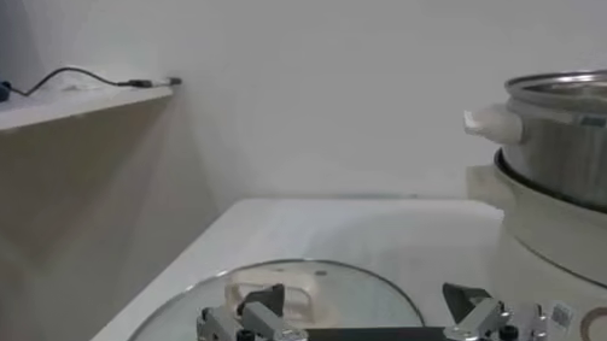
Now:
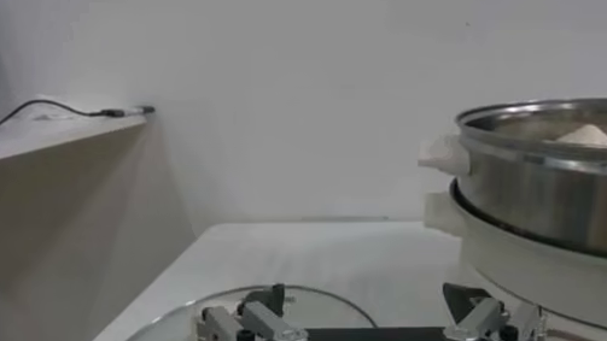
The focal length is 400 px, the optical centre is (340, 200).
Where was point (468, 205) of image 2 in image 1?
[517, 175]
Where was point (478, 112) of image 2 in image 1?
[528, 80]
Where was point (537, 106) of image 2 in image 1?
[593, 76]
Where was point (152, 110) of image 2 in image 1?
[179, 82]
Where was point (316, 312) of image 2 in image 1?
[346, 289]
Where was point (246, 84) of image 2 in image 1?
[274, 55]
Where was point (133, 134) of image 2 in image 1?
[159, 105]
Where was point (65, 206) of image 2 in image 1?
[93, 179]
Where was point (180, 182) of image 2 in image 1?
[206, 156]
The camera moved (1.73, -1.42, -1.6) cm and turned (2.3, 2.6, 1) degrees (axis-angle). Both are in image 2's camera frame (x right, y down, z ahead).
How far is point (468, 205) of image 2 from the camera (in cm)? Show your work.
Same point in image 1: (517, 175)
Lens distortion: small
With the camera's turn undone = (517, 175) rotated by (-2.3, -2.6, -1) degrees = (495, 189)
Shift in x = 495 − 468 = 27 px
Pixels from centre = 495 − 340 = 155 px
Depth = (focal length × move right − pixels from centre × move ahead) ÷ shift = (400 × 1.73 − 155 × (-1.6)) ÷ 27 = (692 − (-248)) ÷ 27 = 940 ÷ 27 = 34.8 cm
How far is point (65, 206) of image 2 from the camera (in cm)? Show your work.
Same point in image 1: (93, 179)
Lens distortion: small
With the camera's turn undone = (93, 179) rotated by (-2.3, -2.6, -1) degrees = (67, 199)
Shift in y = 199 − 206 = -7 px, too small to triangulate
Depth ≈ 79.0 cm
